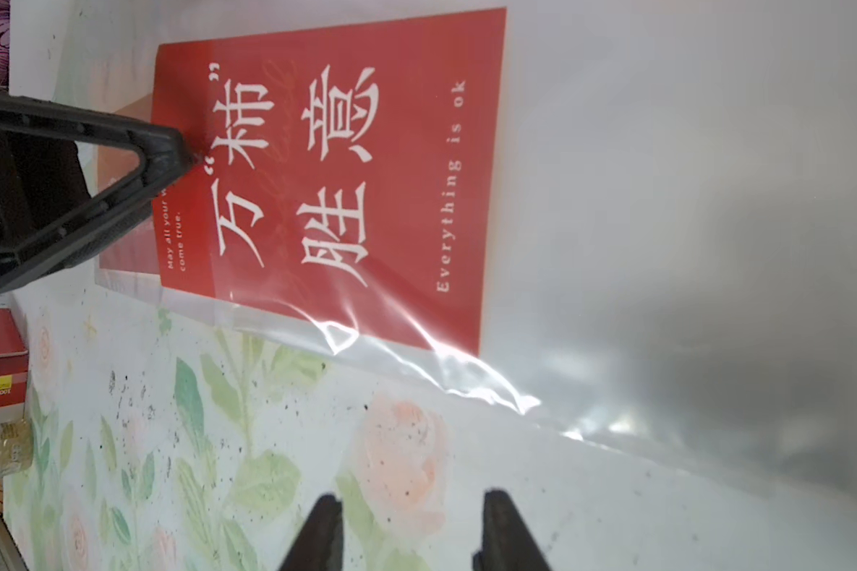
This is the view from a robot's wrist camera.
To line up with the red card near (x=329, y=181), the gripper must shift left.
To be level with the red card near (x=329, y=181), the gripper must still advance 10.2 centimetres.
